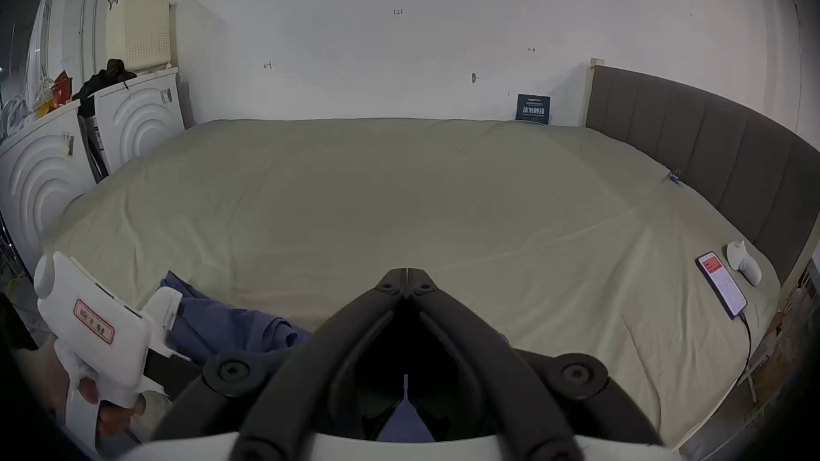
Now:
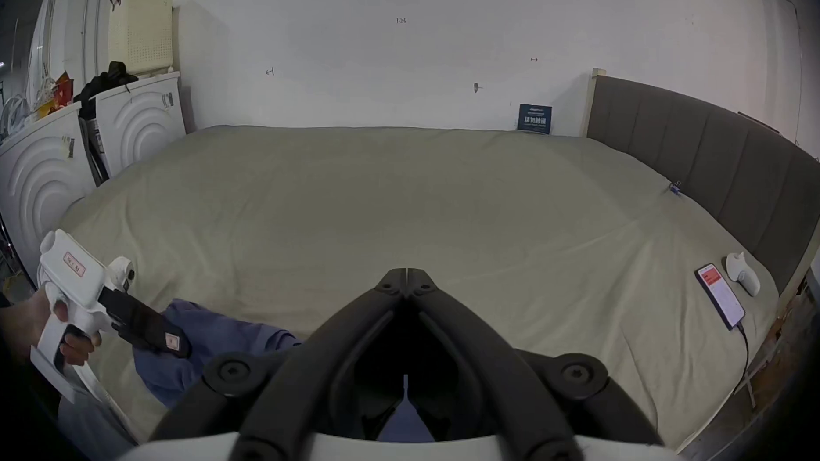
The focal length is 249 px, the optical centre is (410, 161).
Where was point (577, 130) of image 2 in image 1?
[576, 119]
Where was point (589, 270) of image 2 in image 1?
[588, 256]
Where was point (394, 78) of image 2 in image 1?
[391, 69]
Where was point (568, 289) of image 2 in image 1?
[566, 275]
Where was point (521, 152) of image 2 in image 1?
[519, 141]
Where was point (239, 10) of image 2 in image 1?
[236, 5]
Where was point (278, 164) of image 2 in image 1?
[277, 156]
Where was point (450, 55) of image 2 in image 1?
[447, 46]
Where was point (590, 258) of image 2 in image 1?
[589, 244]
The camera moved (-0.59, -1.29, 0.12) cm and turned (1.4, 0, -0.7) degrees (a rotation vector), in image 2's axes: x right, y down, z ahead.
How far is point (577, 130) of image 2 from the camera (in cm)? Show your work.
In image 1: (576, 119)
Lens distortion: too large to triangulate
Estimated depth ≈ 110.4 cm
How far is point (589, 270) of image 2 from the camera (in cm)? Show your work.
In image 1: (588, 256)
Lens distortion: too large to triangulate
Estimated depth ≈ 30.7 cm
